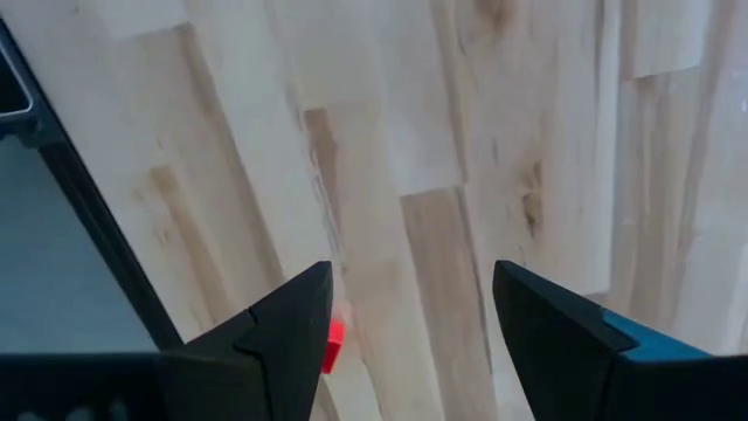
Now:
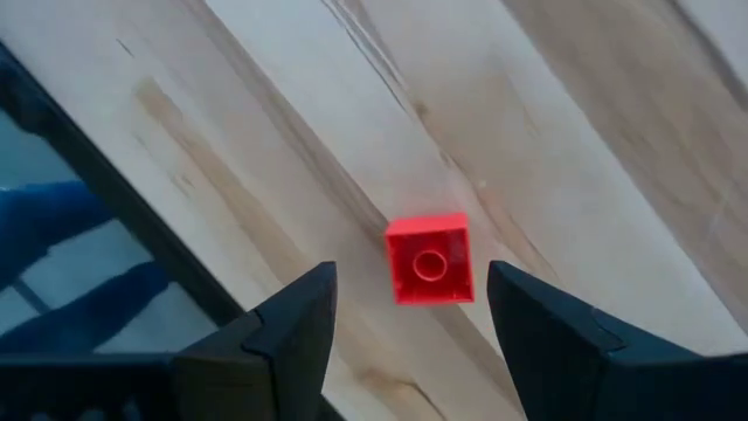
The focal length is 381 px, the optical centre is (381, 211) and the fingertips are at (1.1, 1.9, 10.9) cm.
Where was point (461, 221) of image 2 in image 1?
[340, 336]
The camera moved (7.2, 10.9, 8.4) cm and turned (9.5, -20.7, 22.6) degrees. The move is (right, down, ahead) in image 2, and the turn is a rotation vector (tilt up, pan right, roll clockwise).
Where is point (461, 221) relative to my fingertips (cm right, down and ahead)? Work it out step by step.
In image 1: (340, 336)
Lens distortion: small
Without the rotation = (340, 336) rotated by (-9.5, 20.7, -22.6) degrees = (552, 397)
Parallax in y = 397 − 221 = 176 px
Pixels from centre = 397 − 211 = 186 px
Depth = (focal length × move down − pixels from centre × move ahead) / parallax = (381 × 10.9 − 186 × 8.4) / 176 = (4152.9 − 1562.4) / 176 = 2590.5 / 176 = 14.7 cm
Right of the camera = (x − centre x) × depth / focal length = (461 − 381) × 14.7 / 381 = 3.1 cm
Down from the camera = (y − centre y) × depth / focal length = (221 − 211) × 14.7 / 381 = 0.4 cm
From the fingertips = (right, down, depth) − fingertips = (3.1, 0.4, 14.7) − (1.1, 1.9, 10.9) = (2.0, -1.5, 3.8) cm
Between the fingers? no
